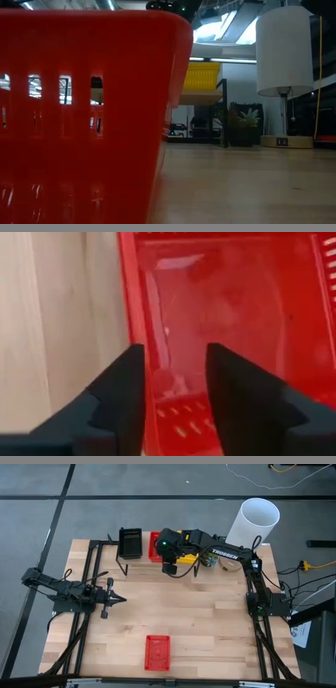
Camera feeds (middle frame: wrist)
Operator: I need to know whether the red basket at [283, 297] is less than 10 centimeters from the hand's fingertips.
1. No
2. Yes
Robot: 1.
